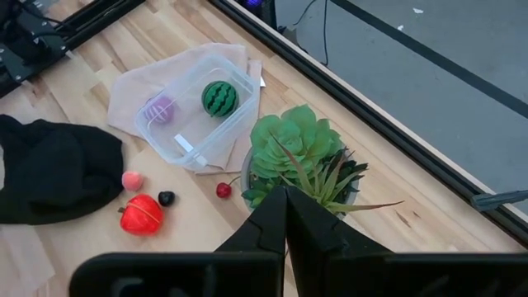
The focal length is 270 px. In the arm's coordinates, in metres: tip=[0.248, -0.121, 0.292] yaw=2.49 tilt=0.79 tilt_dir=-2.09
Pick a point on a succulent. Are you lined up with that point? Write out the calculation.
Succulent: at (303, 134)
Where the gripper would land if it went straight down: (299, 251)
Error right in the picture ~ 0.012 m
Error up in the picture ~ 0.106 m
Picture right, in the arm's axes = (cos(yaw), sin(yaw)) = (cos(2.49), sin(2.49)) = (-0.795, 0.606)
Picture up, in the arm's axes = (-sin(yaw), cos(yaw)) = (-0.606, -0.795)
Move = error right * picture right + error up * picture up = 0.012 * (-0.795, 0.606) + 0.106 * (-0.606, -0.795) = (-0.074, -0.077) m
New position = tip + move = (0.248, -0.121) + (-0.074, -0.077) = (0.174, -0.198) m
Length of the move = sqrt((-0.074)**2 + (-0.077)**2) = 0.107 m
Lined up (within 0.02 m)? 0.107 >= 0.02, so no
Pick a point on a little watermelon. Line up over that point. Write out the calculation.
Little watermelon: at (219, 95)
Where the gripper would land if it went straight down: (299, 251)
Error right in the picture ~ -0.114 m
Error up in the picture ~ 0.231 m
Picture right, in the arm's axes = (cos(yaw), sin(yaw)) = (cos(2.49), sin(2.49)) = (-0.795, 0.606)
Picture up, in the arm's axes = (-sin(yaw), cos(yaw)) = (-0.606, -0.795)
Move = error right * picture right + error up * picture up = -0.114 * (-0.795, 0.606) + 0.231 * (-0.606, -0.795) = (-0.049, -0.253) m
New position = tip + move = (0.248, -0.121) + (-0.049, -0.253) = (0.199, -0.374) m
Length of the move = sqrt((-0.049)**2 + (-0.253)**2) = 0.258 m
Lined up already (within 0.02 m)? 0.258 >= 0.02, so no
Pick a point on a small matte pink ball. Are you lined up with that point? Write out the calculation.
Small matte pink ball: at (133, 178)
Where the gripper would land if it went straight down: (299, 251)
Error right in the picture ~ -0.256 m
Error up in the picture ~ 0.110 m
Picture right, in the arm's axes = (cos(yaw), sin(yaw)) = (cos(2.49), sin(2.49)) = (-0.795, 0.606)
Picture up, in the arm's axes = (-sin(yaw), cos(yaw)) = (-0.606, -0.795)
Move = error right * picture right + error up * picture up = -0.256 * (-0.795, 0.606) + 0.110 * (-0.606, -0.795) = (0.137, -0.243) m
New position = tip + move = (0.248, -0.121) + (0.137, -0.243) = (0.385, -0.364) m
Length of the move = sqrt(0.137**2 + (-0.243)**2) = 0.279 m
Lined up (within 0.02 m)? 0.279 >= 0.02, so no
